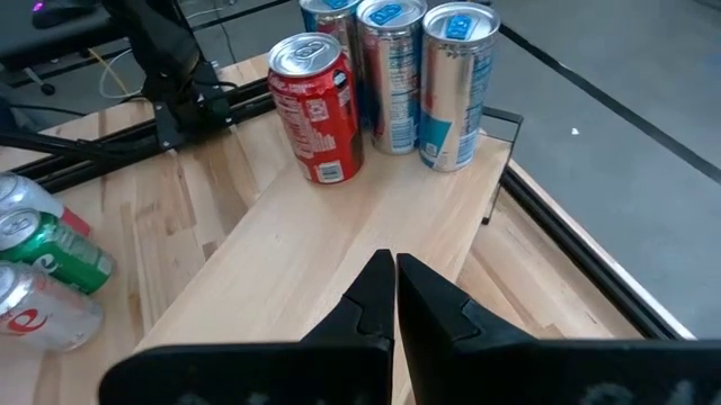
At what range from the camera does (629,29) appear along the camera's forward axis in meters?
2.104

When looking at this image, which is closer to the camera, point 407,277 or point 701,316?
point 407,277

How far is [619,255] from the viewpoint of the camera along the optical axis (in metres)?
1.316

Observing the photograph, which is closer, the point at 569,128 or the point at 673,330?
the point at 673,330

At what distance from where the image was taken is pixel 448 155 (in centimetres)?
32.8

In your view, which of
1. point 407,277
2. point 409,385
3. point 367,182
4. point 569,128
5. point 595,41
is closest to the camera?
point 407,277

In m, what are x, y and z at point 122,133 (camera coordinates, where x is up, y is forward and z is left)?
(0.120, 0.628, 0.427)

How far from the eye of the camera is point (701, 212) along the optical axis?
1388 millimetres

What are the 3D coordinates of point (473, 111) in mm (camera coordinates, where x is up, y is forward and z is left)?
(73, 294, -86)

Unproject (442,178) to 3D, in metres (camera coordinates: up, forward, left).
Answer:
(0.023, 0.344, -0.071)

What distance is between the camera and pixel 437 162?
338 mm

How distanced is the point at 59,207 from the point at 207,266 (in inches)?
12.70

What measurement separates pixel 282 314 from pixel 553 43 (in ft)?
7.826

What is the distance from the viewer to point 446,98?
0.281 m

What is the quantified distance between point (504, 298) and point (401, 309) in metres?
0.372

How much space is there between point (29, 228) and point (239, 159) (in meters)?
0.275

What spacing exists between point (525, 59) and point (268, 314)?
7.255 feet

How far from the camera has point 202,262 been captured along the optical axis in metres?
0.484

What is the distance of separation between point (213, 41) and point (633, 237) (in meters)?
2.627

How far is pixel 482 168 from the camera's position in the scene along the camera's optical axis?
1.137 feet

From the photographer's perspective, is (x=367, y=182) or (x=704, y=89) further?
(x=704, y=89)

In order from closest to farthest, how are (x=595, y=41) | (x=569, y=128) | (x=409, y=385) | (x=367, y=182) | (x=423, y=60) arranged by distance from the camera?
1. (x=409, y=385)
2. (x=423, y=60)
3. (x=367, y=182)
4. (x=569, y=128)
5. (x=595, y=41)

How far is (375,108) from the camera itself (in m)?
0.325
